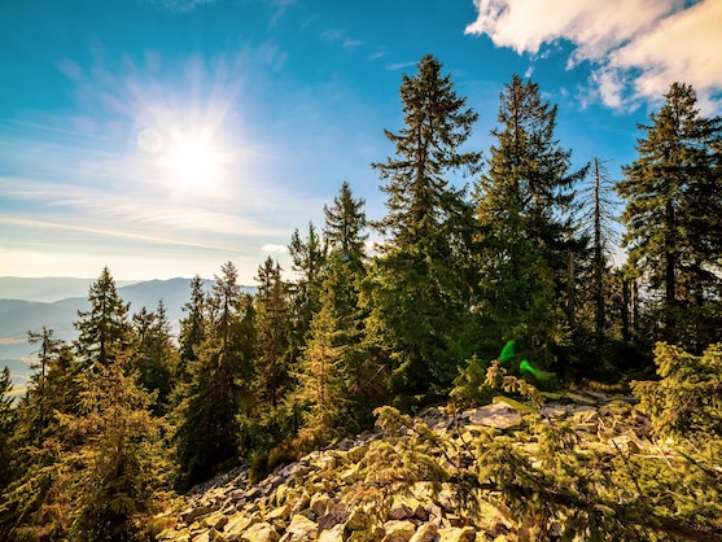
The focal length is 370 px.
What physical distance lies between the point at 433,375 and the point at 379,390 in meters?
2.30

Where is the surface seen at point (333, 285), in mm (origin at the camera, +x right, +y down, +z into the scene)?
(-1356, 754, 18450)

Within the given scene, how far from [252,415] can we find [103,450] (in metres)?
13.5

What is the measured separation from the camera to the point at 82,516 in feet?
34.9

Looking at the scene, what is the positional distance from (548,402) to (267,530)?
918 centimetres

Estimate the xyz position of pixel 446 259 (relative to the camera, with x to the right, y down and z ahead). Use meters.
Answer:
(3.55, -0.45, 15.22)

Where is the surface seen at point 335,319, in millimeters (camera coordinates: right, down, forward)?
(-1174, 2219, 16776)

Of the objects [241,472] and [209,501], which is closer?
[209,501]

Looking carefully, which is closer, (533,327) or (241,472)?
(533,327)

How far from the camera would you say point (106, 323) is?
24167 mm

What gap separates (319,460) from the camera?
12.1 metres

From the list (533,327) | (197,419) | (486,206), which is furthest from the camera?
(197,419)

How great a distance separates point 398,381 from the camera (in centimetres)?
1495

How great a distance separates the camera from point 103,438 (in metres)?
11.2

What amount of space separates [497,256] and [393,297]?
15.1 ft

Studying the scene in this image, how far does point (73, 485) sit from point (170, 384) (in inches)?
1148

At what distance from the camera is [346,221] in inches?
1083

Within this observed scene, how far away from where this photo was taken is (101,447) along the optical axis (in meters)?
11.1

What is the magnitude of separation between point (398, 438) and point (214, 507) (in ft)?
40.0

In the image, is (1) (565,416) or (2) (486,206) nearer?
(1) (565,416)

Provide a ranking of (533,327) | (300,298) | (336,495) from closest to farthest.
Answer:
(336,495), (533,327), (300,298)

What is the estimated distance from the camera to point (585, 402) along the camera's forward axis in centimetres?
1170

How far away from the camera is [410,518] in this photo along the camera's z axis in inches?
281
